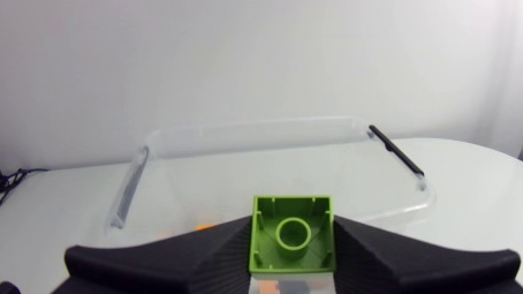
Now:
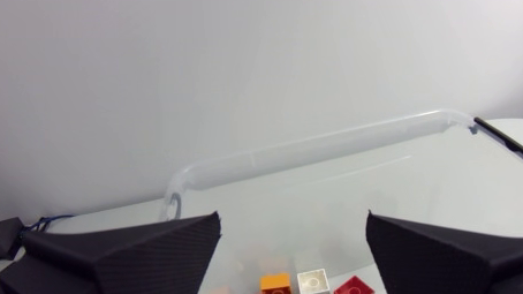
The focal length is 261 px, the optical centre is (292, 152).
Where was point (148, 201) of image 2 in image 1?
[116, 164]
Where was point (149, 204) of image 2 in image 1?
[117, 167]
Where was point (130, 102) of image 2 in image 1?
[116, 77]
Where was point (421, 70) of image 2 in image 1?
[364, 85]
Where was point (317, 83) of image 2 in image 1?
[269, 84]
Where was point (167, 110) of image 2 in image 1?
[145, 89]
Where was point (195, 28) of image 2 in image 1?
[178, 25]
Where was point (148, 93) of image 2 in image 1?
[131, 73]
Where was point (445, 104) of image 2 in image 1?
[384, 117]
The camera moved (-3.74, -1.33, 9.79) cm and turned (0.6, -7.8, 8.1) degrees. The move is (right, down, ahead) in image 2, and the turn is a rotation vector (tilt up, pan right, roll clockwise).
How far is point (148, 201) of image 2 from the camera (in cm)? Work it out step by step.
Match in image 1: (116, 164)
Lens distortion: too large to triangulate
Estimated depth: about 49.5 cm
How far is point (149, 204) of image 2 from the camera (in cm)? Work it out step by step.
Match in image 1: (117, 167)
Lens distortion: too large to triangulate
Estimated depth: about 47.3 cm
